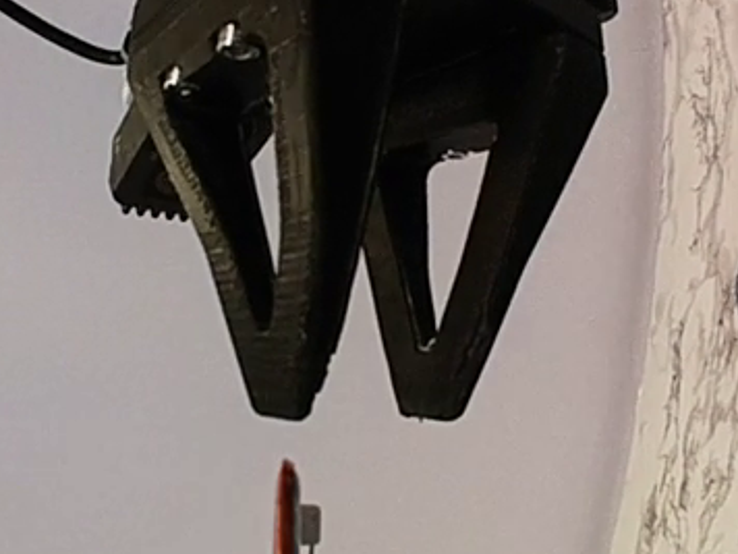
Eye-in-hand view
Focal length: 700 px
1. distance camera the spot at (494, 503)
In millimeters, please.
Somewhere near 647 millimetres.
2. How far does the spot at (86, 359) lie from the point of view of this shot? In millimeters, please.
Depth: 640 millimetres.
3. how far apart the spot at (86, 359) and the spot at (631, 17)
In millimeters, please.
Just about 680 millimetres.
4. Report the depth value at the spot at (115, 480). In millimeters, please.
It's about 629 millimetres away.
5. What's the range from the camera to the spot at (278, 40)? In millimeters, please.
I'd estimate 98 millimetres.
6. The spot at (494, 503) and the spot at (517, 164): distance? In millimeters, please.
Around 574 millimetres, point to point.
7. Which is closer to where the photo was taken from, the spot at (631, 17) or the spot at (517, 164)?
It looks like the spot at (517, 164) is nearer.
